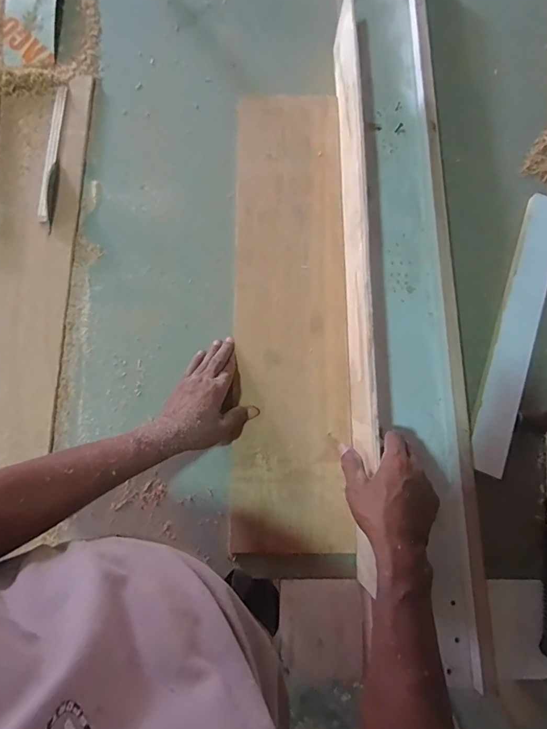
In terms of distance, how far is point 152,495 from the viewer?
1.883 feet

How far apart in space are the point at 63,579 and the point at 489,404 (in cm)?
56.7

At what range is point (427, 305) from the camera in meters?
0.636

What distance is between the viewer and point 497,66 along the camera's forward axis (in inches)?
31.69

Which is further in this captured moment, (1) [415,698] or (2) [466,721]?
(2) [466,721]

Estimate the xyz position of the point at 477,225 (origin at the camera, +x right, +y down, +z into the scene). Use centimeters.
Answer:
(34.7, -23.7, 72.4)

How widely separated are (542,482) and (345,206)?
50.5cm

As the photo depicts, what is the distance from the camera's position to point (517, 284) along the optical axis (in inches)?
25.81

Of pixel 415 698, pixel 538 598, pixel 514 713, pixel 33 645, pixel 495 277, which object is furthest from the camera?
pixel 514 713

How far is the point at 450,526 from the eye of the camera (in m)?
0.561

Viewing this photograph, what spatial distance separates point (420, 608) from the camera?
38.5 centimetres

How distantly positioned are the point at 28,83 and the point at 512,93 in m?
0.858

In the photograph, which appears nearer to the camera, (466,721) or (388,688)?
(388,688)

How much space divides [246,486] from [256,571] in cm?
10.9

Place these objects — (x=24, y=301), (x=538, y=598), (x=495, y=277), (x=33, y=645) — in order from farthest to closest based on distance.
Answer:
(x=495, y=277) → (x=24, y=301) → (x=538, y=598) → (x=33, y=645)

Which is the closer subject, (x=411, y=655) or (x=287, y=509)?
(x=411, y=655)

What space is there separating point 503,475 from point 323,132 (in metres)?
0.609

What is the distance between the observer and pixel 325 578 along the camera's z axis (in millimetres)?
561

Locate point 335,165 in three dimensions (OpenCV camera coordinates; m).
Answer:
(0.103, -0.331, 0.700)

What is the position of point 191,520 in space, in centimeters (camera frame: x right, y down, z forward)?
(-11.1, 21.3, 56.9)

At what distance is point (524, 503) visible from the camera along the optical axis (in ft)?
1.934

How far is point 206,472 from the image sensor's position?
582mm

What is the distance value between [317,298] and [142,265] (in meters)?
0.276
